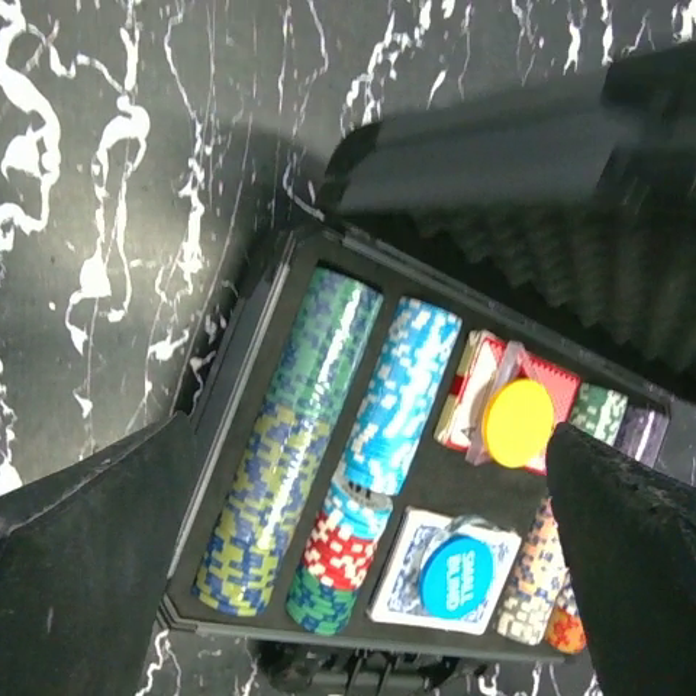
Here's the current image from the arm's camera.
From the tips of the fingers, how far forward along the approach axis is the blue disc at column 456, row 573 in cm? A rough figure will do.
5 centimeters.
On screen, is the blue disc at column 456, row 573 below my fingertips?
Yes.
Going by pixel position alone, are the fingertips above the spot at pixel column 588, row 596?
Yes.
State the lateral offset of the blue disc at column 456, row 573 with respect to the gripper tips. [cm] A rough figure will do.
5 centimeters to the right.
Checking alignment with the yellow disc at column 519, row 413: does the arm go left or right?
Right.
